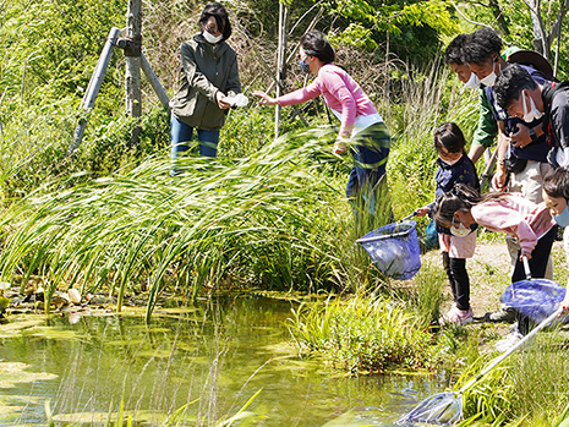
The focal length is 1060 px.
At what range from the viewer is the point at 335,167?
27.4 feet

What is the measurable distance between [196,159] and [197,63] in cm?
100

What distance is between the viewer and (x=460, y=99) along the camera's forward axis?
14.1m

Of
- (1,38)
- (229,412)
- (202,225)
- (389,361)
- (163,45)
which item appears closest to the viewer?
(229,412)

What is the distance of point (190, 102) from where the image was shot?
8817mm

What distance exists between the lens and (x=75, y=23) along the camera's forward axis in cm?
1899

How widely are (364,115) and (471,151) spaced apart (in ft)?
3.90

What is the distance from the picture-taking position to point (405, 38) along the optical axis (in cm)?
2135

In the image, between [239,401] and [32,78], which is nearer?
[239,401]

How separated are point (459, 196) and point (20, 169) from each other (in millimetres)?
4181

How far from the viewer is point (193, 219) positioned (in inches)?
297

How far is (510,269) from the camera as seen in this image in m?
8.13

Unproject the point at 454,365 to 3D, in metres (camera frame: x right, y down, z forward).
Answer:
(0.98, 0.87, 6.06)

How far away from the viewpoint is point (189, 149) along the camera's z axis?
8983mm

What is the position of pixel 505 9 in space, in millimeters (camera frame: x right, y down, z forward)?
(2363, -2182, 11134)

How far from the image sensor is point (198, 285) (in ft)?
25.0

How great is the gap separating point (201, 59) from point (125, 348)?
324cm

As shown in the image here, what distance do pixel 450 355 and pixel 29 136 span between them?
487cm

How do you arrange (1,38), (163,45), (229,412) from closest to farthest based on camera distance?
1. (229,412)
2. (1,38)
3. (163,45)

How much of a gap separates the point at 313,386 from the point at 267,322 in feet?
4.44

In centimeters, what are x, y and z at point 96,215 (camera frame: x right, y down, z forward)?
(-137, 2, 786)

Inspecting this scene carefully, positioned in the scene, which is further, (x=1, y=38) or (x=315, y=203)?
(x=1, y=38)

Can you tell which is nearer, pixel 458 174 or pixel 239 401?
pixel 239 401
